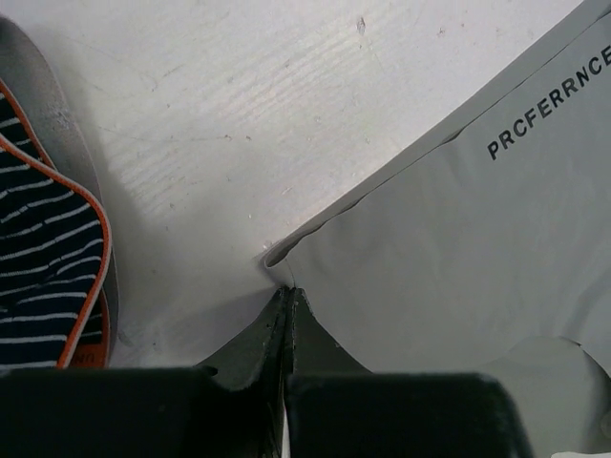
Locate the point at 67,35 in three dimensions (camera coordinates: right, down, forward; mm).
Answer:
(-76, -61, 114)

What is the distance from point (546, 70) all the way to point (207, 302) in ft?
0.58

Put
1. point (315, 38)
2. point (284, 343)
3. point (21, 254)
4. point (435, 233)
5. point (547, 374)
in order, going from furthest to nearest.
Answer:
point (547, 374) → point (435, 233) → point (315, 38) → point (21, 254) → point (284, 343)

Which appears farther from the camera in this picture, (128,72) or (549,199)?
(549,199)

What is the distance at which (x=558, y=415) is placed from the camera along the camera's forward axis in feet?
0.69

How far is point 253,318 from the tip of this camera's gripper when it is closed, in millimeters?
19

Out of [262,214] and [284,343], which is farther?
[262,214]

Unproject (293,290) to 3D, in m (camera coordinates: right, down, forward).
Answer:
(-0.007, 0.022, 0.141)

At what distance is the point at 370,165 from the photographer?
0.15 m

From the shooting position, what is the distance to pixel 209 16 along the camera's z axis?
0.12 meters

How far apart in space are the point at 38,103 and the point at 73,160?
0.02 m

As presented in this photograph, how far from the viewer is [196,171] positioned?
13.2cm

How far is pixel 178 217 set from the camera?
0.439 ft

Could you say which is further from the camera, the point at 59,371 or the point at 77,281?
the point at 77,281

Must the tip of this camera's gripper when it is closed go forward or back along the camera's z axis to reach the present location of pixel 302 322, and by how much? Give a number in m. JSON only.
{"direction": "back", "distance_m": 0.043}

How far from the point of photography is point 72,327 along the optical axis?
0.09m

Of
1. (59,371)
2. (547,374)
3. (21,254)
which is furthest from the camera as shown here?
(547,374)

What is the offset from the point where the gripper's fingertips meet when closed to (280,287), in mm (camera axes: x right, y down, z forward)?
(-5, -2, 2)

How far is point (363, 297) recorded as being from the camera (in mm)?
160

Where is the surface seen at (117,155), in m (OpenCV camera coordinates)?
(-0.065, -0.026, 0.124)

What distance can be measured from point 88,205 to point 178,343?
64mm

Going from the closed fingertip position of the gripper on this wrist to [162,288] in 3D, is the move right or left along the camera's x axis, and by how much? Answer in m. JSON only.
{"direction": "left", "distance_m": 0.047}

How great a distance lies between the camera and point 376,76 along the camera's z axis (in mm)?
143

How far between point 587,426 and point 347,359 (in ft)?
0.74

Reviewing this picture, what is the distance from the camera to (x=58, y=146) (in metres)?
0.11

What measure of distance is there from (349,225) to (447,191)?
1.82 inches

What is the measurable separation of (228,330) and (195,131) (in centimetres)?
7.7
